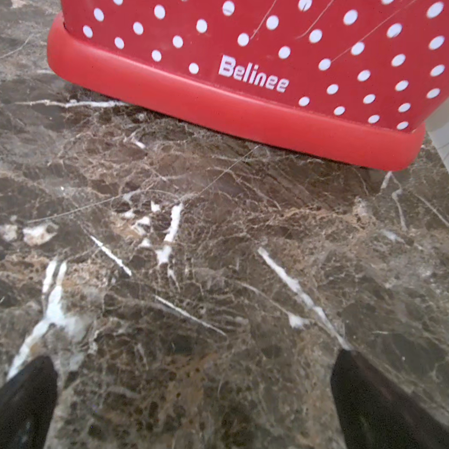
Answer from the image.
wrist image vertical delta from the gripper axis to the red polka-dot toaster at pixel (306, 49) = Up by 3.4 inches
remaining stroke from the fingertips to the red polka-dot toaster at pixel (306, 49) = 4.6 inches
L/R offset from the fingertips to the red polka-dot toaster at pixel (306, 49) = Right by 2.3 inches
